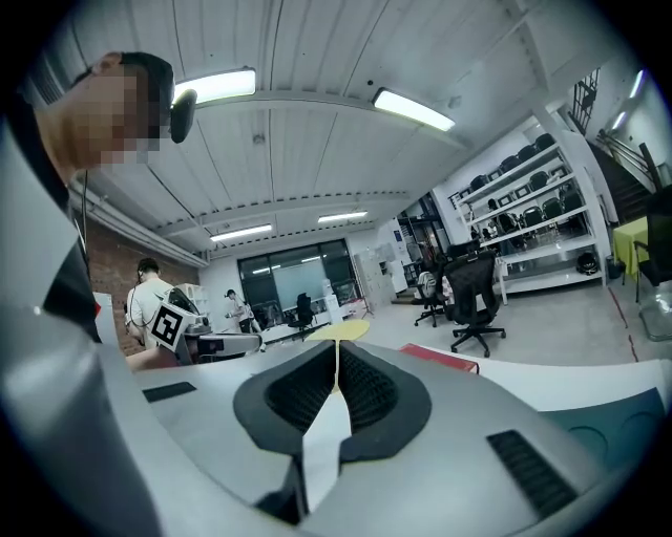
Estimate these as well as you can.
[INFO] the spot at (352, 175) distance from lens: 2.7 m
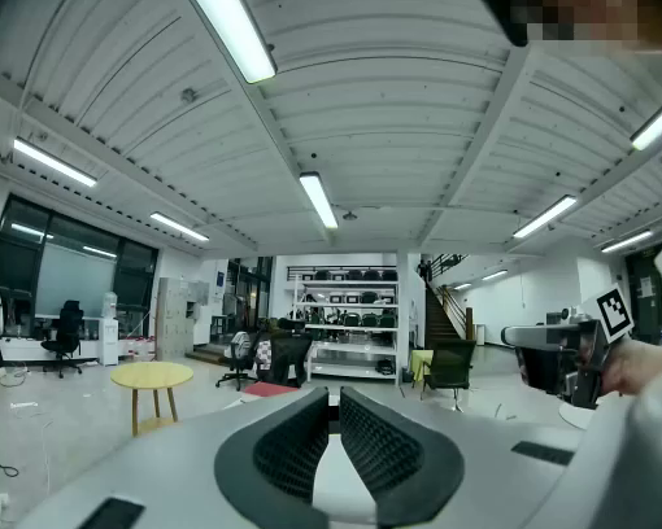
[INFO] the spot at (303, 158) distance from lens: 2.1 m
